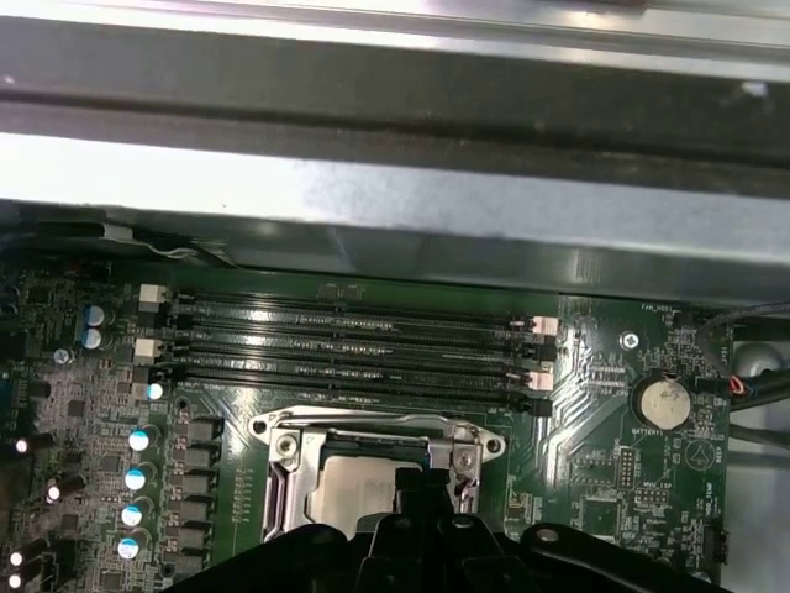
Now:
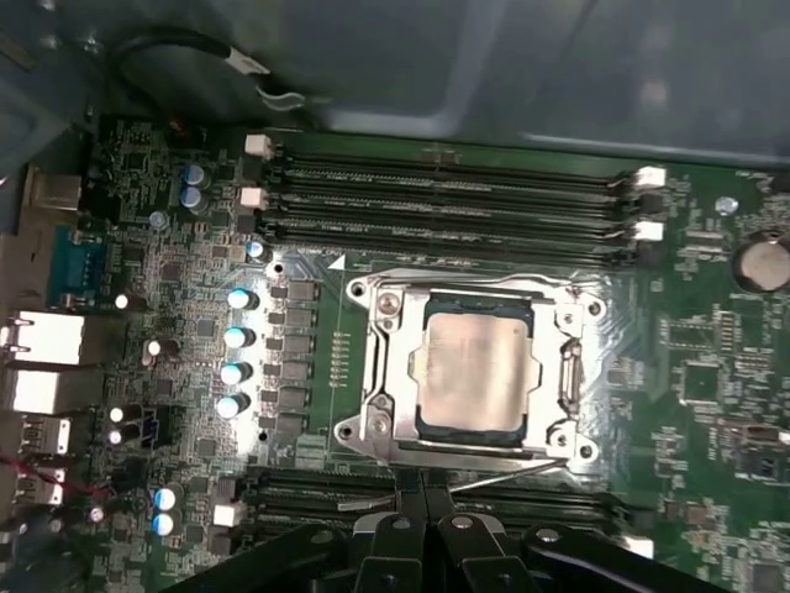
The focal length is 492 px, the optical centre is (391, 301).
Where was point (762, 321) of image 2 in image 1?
[662, 456]
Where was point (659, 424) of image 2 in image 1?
hidden
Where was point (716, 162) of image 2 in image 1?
[620, 296]
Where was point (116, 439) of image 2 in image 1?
[16, 583]
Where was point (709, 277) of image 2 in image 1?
[610, 411]
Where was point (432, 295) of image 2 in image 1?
[330, 436]
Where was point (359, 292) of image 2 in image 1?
[261, 428]
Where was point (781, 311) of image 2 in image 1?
[681, 446]
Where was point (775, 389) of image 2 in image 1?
[673, 524]
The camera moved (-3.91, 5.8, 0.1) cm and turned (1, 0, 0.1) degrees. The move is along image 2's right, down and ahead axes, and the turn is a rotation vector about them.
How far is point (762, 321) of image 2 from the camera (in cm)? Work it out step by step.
In image 1: (662, 456)
Lens distortion: small
With the camera's turn undone = (662, 456) rotated by (-1, 0, -0.1) degrees = (664, 465)
Disparity in y = 465 - 321 = 144 px
Pixels from centre = 465 - 301 = 164 px
Depth = (focal length * move down - pixels from centre * move ahead) / disparity = (492 * 5.8 - 164 * 0.1) / 144 = (2853.6 - 16.4) / 144 = 2837.2 / 144 = 19.7 cm
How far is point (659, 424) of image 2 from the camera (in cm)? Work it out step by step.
In image 1: hidden, so can't triangulate
Depth ≈ 19.2 cm
